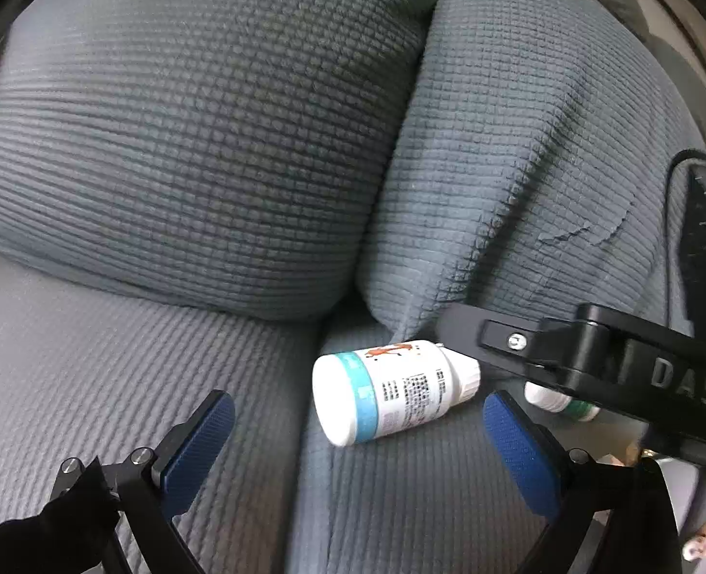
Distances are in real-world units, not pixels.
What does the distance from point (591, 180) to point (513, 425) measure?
14.3 centimetres

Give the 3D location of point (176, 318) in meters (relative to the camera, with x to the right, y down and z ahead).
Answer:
(-0.094, 0.015, 0.139)

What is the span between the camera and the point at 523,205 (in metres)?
0.13

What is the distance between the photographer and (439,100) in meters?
0.12

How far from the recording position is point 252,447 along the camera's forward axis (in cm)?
12.0

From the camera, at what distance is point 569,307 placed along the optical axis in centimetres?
16.3

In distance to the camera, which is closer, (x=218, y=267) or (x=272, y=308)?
(x=218, y=267)

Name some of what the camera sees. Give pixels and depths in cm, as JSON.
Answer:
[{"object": "grey sofa seat", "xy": [411, 507], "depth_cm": 11.2}]

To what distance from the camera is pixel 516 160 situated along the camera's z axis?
0.12 m

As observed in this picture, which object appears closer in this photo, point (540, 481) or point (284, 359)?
point (540, 481)

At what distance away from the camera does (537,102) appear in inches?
4.17

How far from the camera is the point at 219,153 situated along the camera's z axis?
0.12m

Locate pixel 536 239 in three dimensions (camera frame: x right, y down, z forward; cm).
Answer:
(10.3, -2.8, 14.4)

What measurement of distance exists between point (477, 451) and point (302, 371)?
116 mm

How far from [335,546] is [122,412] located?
108 millimetres

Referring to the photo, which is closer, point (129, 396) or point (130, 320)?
point (129, 396)

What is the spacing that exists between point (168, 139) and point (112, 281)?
8.8cm

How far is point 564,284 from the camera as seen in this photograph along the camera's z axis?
0.507 feet
